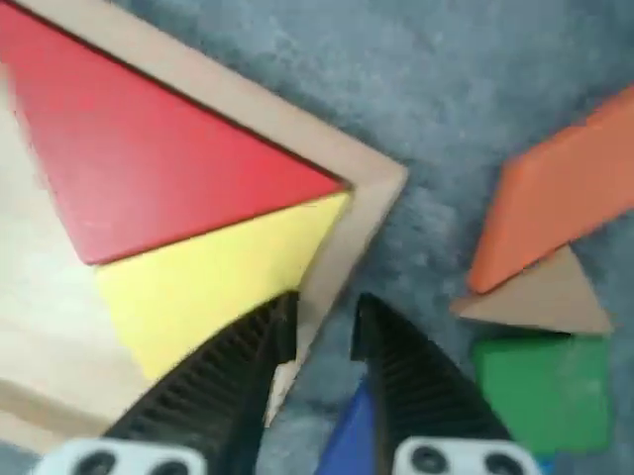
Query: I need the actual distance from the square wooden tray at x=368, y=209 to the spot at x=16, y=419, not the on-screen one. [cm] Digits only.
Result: 11.6
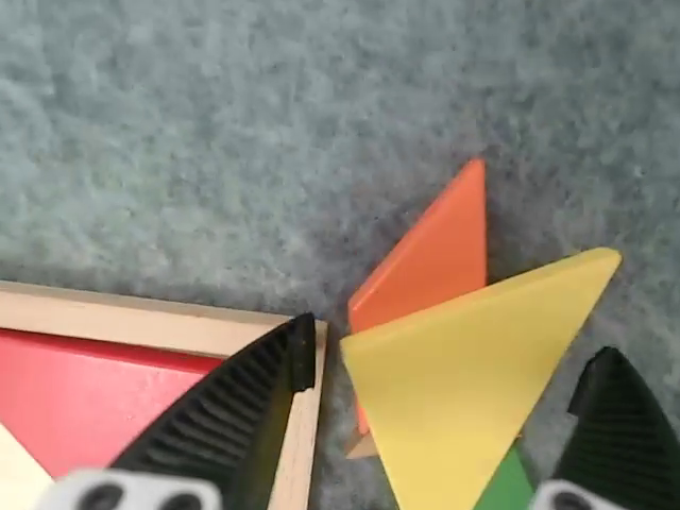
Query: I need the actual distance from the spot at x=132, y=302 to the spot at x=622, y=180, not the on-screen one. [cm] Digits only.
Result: 13.2
